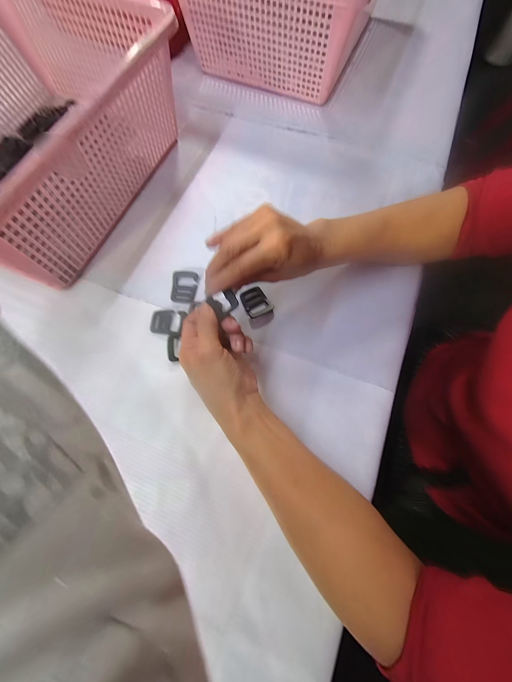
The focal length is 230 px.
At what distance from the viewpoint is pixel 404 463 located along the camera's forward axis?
0.377 m

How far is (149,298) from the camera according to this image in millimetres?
305

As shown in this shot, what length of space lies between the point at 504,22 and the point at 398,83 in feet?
7.176

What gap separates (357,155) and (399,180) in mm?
77

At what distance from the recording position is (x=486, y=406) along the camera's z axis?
210 mm

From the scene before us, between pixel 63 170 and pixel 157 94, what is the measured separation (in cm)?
17.9

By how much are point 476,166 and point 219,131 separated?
1041 mm

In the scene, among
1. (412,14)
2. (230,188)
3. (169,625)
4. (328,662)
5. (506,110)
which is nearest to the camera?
(169,625)

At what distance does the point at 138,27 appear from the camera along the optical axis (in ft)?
0.967

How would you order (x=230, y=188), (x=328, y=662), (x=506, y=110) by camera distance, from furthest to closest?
(x=506, y=110), (x=230, y=188), (x=328, y=662)

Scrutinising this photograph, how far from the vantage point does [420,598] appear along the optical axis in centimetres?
16.3

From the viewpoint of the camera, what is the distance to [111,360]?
275 millimetres

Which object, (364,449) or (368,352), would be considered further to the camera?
(368,352)

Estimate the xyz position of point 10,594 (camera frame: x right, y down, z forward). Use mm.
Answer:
(-73, 76, 71)

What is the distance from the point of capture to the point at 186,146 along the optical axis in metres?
0.378

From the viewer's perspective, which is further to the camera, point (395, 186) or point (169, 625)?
point (395, 186)

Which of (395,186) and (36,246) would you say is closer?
(36,246)

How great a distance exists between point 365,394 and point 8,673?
278 mm

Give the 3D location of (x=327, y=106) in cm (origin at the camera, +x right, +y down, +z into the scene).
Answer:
(12.6, -41.1, 40.6)

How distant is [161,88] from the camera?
30.6cm

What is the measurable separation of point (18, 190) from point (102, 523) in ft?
0.905

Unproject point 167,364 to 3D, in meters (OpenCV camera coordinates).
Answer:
(-0.105, 0.028, 0.278)

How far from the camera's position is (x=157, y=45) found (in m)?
0.265
